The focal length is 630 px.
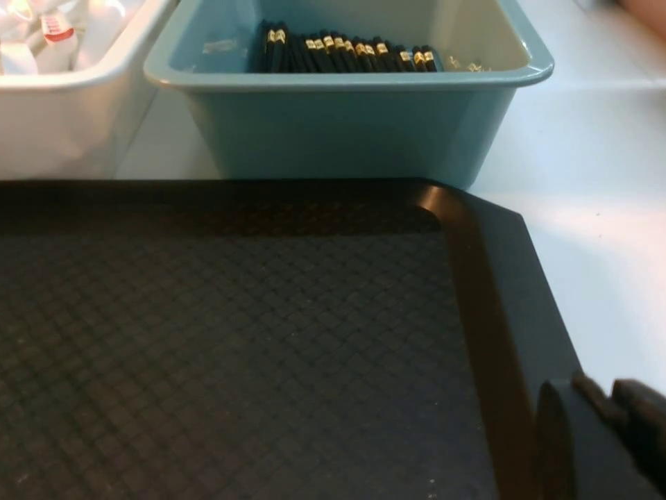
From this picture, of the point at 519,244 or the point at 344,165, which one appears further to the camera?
the point at 344,165

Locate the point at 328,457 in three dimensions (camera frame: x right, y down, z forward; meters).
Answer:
(-0.002, 0.085, 0.256)

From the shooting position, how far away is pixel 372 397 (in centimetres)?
28.1

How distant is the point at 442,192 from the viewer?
0.389 metres

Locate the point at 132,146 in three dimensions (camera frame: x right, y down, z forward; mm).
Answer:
(-149, -77, 479)

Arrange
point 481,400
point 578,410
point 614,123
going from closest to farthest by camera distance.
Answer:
point 578,410 < point 481,400 < point 614,123

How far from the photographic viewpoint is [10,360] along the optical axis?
0.999 feet

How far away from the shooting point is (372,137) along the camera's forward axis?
1.294 feet

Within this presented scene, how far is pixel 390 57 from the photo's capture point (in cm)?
56.3

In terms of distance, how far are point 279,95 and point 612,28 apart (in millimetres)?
499

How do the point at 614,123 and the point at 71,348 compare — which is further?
the point at 614,123

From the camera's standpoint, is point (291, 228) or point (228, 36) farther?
point (228, 36)

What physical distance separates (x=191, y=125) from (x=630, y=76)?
15.82 inches

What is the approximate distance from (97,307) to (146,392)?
69mm

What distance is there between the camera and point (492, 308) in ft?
0.979

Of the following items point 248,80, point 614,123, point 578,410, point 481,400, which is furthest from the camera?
point 614,123

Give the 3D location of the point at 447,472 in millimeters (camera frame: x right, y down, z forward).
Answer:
(46, 89, 250)

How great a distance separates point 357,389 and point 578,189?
0.236m

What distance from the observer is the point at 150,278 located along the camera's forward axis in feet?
1.150

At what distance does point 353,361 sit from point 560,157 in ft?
0.850

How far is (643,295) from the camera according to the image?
340 mm

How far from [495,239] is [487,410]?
0.099 meters

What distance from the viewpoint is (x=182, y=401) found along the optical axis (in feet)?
0.925
